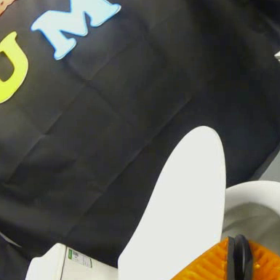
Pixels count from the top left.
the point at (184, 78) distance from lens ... 40.2 inches
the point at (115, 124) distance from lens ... 40.7 inches
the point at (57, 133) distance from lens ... 40.8 inches
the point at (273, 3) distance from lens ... 28.8 inches
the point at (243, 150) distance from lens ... 43.0 inches
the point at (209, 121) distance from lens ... 41.5 inches
